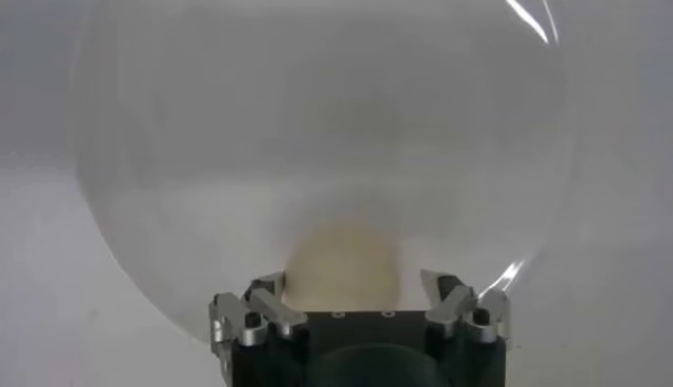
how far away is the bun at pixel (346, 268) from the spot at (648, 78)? 26.4 cm.
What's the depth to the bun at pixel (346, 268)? 23.9 cm.
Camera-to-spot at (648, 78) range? 25.7 cm.
